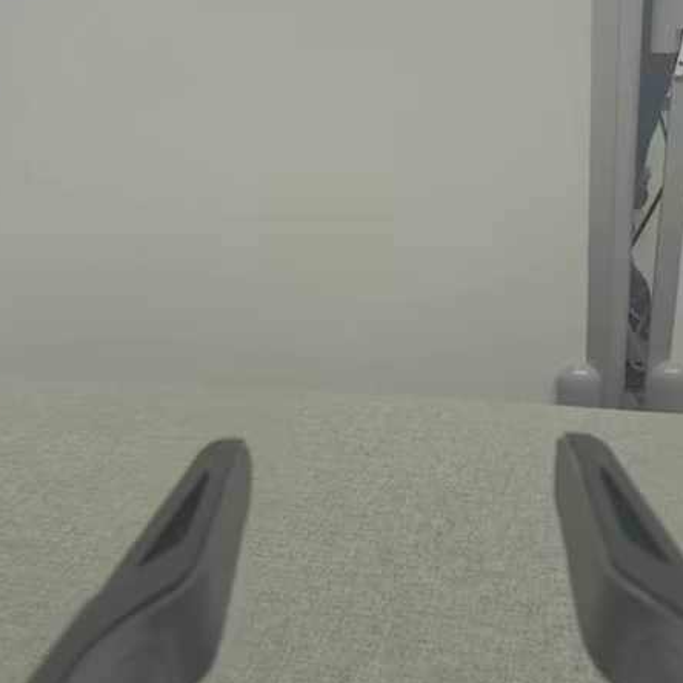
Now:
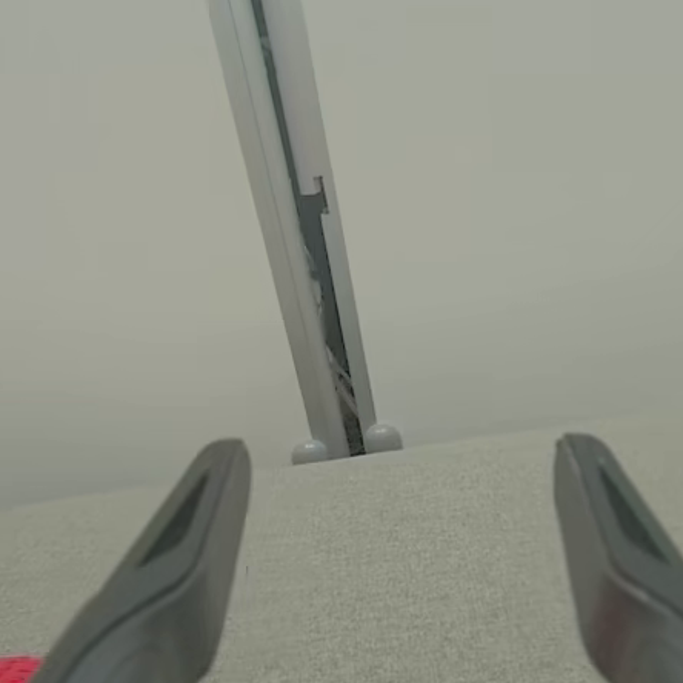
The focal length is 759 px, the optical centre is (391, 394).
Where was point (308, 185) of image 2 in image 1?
[664, 41]
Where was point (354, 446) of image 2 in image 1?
[633, 383]
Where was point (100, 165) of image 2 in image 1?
out of view
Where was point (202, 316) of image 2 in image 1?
[490, 194]
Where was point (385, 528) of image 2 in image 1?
out of view
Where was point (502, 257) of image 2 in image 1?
out of view
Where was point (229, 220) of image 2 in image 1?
[552, 75]
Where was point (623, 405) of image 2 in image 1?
out of view
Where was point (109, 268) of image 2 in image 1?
[395, 120]
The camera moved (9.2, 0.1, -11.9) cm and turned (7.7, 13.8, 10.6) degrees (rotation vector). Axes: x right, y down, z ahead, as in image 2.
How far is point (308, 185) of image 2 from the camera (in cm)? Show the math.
In image 1: (664, 41)
Lens distortion: small
Corrected for the turn = (664, 41) rotated by (-7.7, -13.8, -10.6) degrees = (410, 147)
Disparity in x = 410 − 308 = 102 px
Pixels from centre = 410 − 391 = 19 px
Depth = (focal length × move right − pixels from centre × move ahead) ÷ disparity = (759 × 9.2 − 19 × (-11.9)) ÷ 102 = (6982.8 − (-226.1)) ÷ 102 = 7208.9 ÷ 102 = 70.7 cm
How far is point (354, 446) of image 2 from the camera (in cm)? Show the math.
In image 1: (633, 383)
Lens distortion: small
Corrected for the turn = (633, 383) rotated by (-7.7, -13.8, -10.6) degrees = (447, 457)
Disparity in x = 447 − 354 = 93 px
Pixels from centre = 447 − 391 = 56 px
Depth = (focal length × move right − pixels from centre × move ahead) ÷ disparity = (759 × 9.2 − 56 × (-11.9)) ÷ 93 = (6982.8 − (-666.4)) ÷ 93 = 7649.2 ÷ 93 = 82.2 cm
